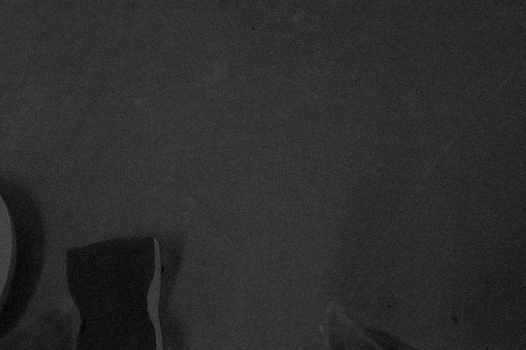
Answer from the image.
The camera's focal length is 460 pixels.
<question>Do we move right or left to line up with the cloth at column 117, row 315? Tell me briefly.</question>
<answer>Confirmed: left.</answer>
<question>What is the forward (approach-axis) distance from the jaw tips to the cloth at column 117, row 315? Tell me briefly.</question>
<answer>5.8 inches from the fingertips.</answer>
